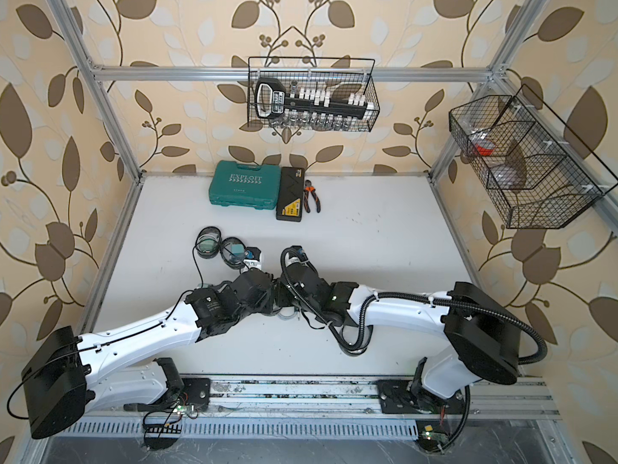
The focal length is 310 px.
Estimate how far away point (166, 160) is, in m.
1.215
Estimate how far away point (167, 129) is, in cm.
110.6
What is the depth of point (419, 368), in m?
0.683
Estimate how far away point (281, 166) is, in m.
1.235
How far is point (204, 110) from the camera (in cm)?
104.2
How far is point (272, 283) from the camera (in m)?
0.622
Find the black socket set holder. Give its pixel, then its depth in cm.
(272, 99), 86.0 cm
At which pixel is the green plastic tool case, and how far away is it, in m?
(234, 185), 1.142 m
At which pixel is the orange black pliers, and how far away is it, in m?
(308, 188), 1.169 m
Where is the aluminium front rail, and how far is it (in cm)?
(227, 392), 76.6 cm
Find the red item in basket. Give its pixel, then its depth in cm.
(484, 144), 81.2 cm
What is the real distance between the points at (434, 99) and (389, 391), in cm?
86.6
